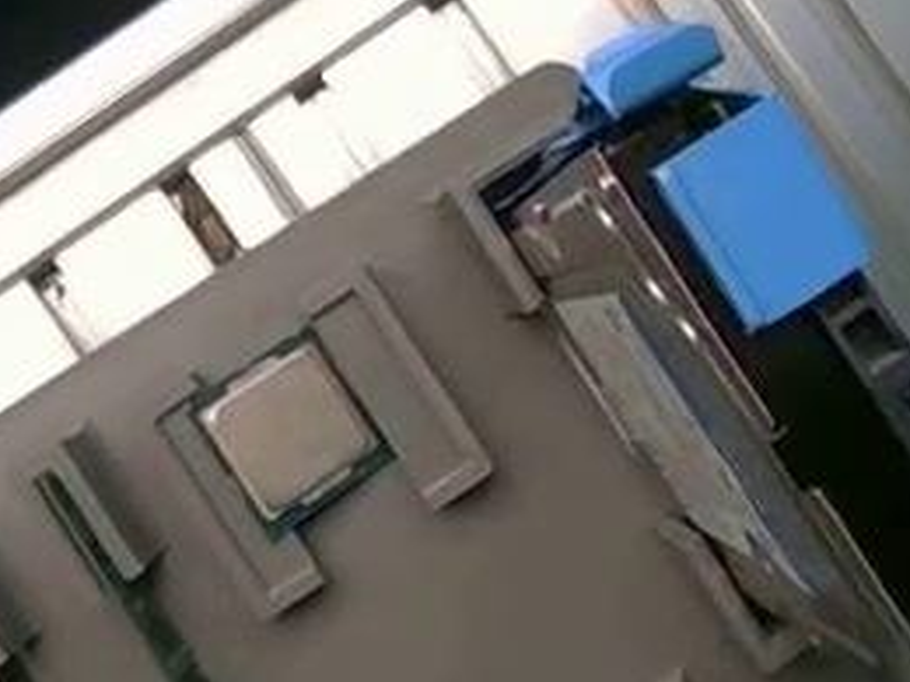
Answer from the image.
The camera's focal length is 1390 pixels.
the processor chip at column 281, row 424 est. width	3.2 cm
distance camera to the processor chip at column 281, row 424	32.3 cm
